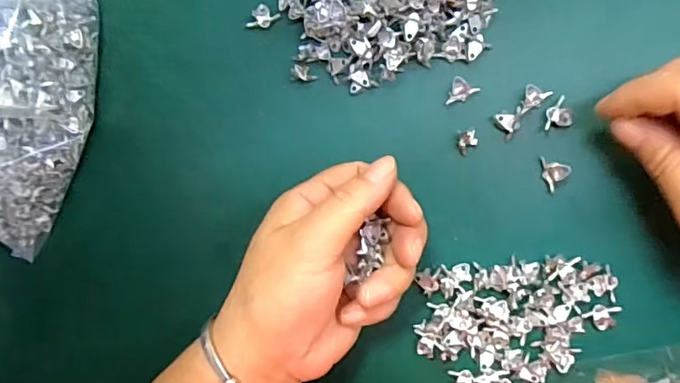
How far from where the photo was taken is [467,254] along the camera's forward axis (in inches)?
10.89

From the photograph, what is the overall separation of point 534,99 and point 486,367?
0.464 feet

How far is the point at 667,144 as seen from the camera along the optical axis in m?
0.221

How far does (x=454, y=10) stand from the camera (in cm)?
26.7

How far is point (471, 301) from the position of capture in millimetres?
273

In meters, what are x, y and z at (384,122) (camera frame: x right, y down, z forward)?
(0.024, -0.038, 0.282)

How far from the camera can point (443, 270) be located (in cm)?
27.4

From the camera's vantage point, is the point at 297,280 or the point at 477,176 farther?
the point at 477,176

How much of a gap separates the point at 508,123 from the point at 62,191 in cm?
25.1

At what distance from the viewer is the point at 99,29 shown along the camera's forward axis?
0.296 metres

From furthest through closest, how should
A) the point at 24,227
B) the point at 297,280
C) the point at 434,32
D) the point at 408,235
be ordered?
the point at 24,227 > the point at 434,32 > the point at 408,235 > the point at 297,280

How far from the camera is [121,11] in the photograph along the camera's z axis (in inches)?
11.71

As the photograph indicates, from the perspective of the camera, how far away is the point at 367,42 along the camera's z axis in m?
0.266

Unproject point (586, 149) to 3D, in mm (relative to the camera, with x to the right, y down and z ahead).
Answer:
(127, -22, 269)

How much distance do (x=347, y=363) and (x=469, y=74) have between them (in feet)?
0.555

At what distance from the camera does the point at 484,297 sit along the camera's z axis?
0.903ft

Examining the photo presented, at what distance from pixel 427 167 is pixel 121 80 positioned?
0.597 ft

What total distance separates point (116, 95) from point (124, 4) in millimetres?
52

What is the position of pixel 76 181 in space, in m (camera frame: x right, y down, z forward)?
(-0.154, -0.006, 0.302)

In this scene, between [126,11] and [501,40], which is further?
[126,11]

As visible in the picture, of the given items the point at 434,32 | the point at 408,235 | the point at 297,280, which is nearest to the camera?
the point at 297,280

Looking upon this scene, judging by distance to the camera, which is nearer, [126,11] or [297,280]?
[297,280]

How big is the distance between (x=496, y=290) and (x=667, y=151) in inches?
4.05
